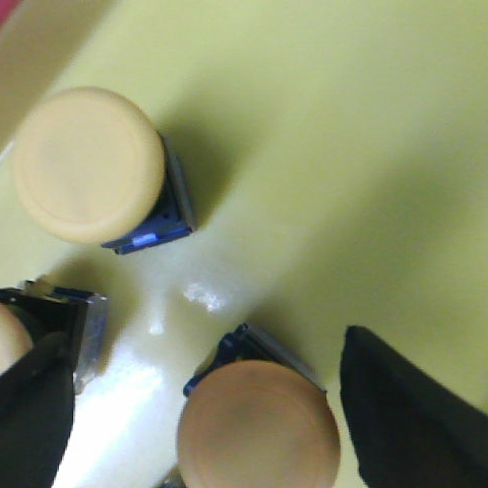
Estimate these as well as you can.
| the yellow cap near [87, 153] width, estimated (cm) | 4 |
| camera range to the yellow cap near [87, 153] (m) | 0.12 |
